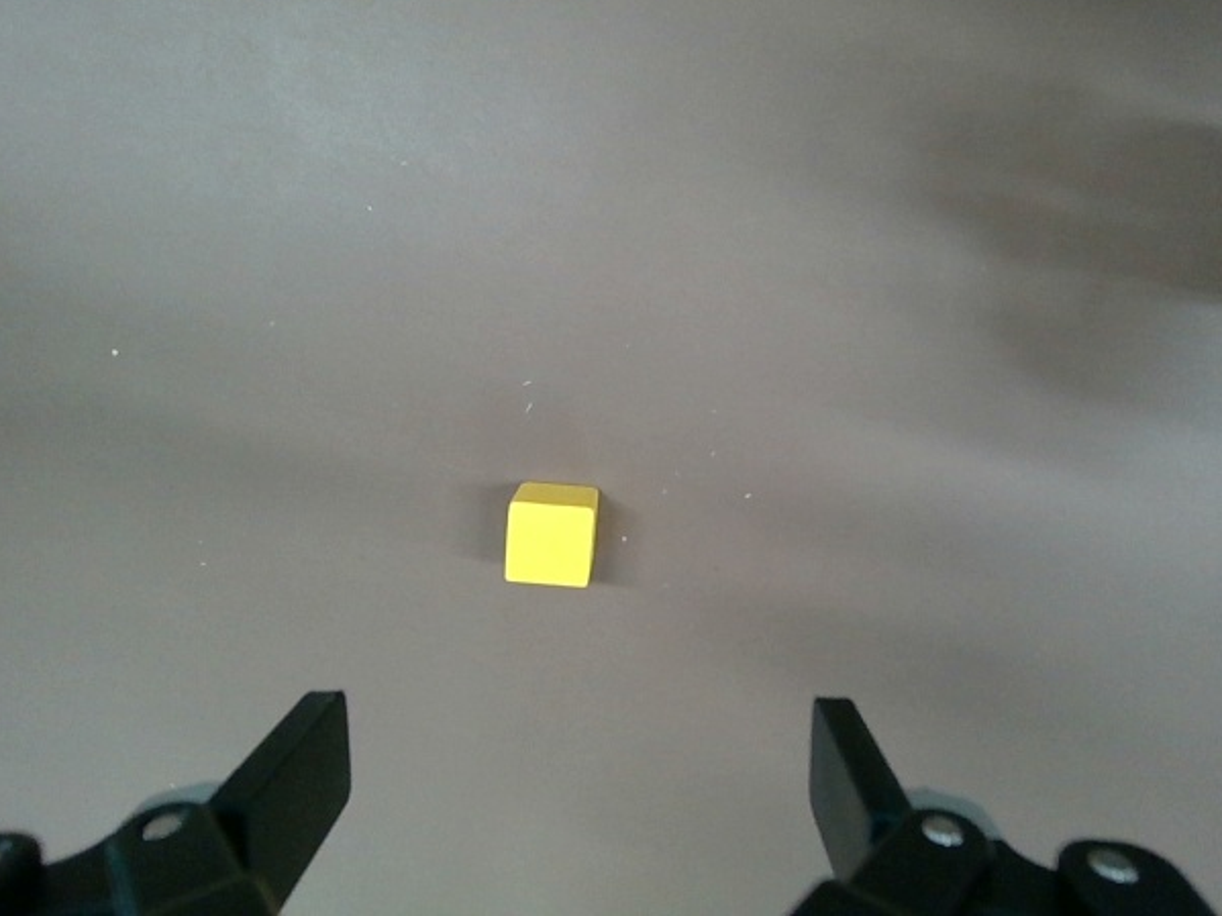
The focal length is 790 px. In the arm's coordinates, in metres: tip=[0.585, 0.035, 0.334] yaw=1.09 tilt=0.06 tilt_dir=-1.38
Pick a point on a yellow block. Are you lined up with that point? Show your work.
Yellow block: pixel (549, 517)
Where the gripper would land: (641, 442)
Gap right in the picture: about -0.053 m
Gap up in the picture: about -0.035 m
Picture right, in the arm's axes = (cos(yaw), sin(yaw)) = (cos(1.09), sin(1.09)) = (0.462, 0.887)
Picture up, in the arm's axes = (-sin(yaw), cos(yaw)) = (-0.887, 0.462)
Move = gap right * picture right + gap up * picture up = -0.053 * (0.462, 0.887) + (-0.035) * (-0.887, 0.462) = (0.007, -0.063) m
Goal = tip + move = (0.585, 0.035) + (0.007, -0.063) = (0.592, -0.028) m
Length of the move = sqrt(0.007^2 + (-0.063)^2) = 0.063 m
Lined up (within 0.02 m)? 0.063 >= 0.02, so no
